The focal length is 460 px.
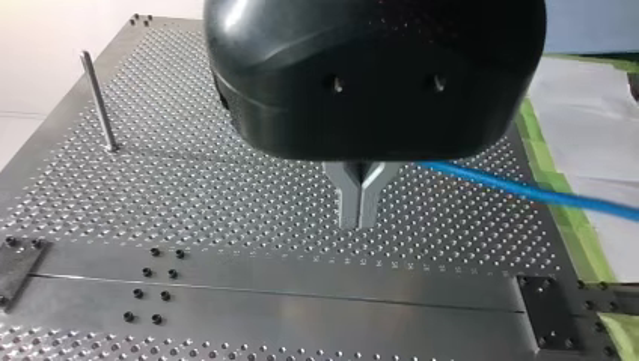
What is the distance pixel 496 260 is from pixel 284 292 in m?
0.277

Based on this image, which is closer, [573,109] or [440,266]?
[440,266]

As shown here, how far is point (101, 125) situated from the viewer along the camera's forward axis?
73.7 centimetres

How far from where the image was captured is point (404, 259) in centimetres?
58.3

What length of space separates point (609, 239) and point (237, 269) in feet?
1.663

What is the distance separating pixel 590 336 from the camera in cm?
52.2

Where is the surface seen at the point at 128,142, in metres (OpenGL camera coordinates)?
(-0.304, 0.082, -0.714)

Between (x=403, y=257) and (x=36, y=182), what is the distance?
51.0 cm

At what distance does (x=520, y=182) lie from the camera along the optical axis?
708 mm

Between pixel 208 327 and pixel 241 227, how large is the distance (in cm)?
14.8

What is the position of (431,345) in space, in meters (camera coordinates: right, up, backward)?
(0.116, -0.164, -0.500)

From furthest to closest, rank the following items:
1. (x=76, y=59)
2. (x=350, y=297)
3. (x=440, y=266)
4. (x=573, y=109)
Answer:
(x=76, y=59) → (x=573, y=109) → (x=440, y=266) → (x=350, y=297)

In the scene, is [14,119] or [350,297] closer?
[350,297]

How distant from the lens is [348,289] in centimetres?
54.4

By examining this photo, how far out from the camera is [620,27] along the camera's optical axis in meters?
1.092

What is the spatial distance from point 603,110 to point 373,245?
61.6 cm

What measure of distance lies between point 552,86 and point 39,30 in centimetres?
159.9

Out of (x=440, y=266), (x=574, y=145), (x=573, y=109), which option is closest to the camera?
(x=440, y=266)

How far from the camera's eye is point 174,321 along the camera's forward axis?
498 mm

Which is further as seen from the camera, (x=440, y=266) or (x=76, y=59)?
(x=76, y=59)

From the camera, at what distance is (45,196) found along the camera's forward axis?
2.025ft

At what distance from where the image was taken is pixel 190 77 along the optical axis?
34.08 inches

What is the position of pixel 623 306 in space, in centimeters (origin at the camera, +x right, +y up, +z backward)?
(36.2, -13.5, -55.7)
